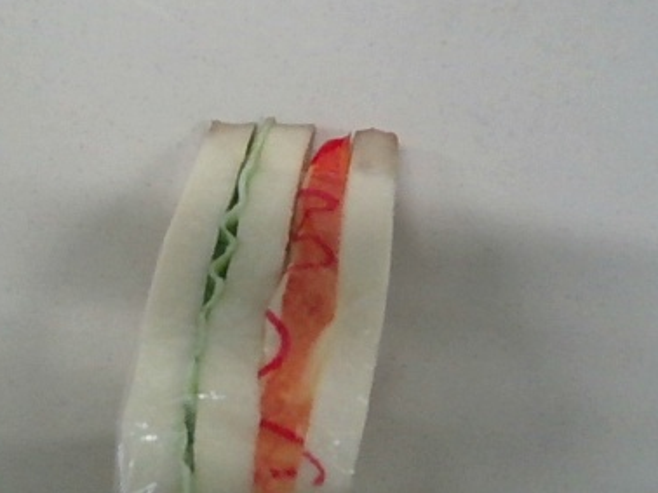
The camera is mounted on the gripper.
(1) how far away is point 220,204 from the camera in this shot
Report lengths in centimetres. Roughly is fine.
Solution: 15
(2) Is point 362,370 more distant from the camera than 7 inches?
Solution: No.
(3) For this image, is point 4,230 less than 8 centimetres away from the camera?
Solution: No.
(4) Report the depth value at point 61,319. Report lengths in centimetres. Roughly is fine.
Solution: 18
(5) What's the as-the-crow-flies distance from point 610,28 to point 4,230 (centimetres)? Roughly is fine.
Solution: 16
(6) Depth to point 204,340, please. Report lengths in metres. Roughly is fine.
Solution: 0.13
